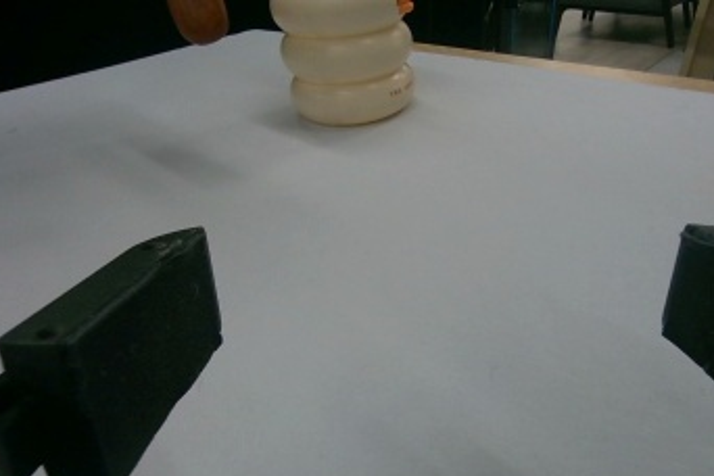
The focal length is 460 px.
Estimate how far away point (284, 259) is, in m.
0.227
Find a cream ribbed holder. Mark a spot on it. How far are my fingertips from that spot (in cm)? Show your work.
Where the fingertips would meet: pixel (444, 276), depth ≈ 11.2 cm
Cream ribbed holder: pixel (345, 46), depth ≈ 32.0 cm
Forward = object depth − fingertip depth = 32.0 − 11.2 = 20.8 cm
Right of the fingertips ≈ -5.3 cm
Down from the fingertips ≈ -15.0 cm
Straight-line distance = √(forward² + right² + down²) = √(20.8² + (-5.3)² + (-15.0)²) = 26.2 cm
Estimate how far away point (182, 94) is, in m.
0.457
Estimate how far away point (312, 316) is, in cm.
19.4
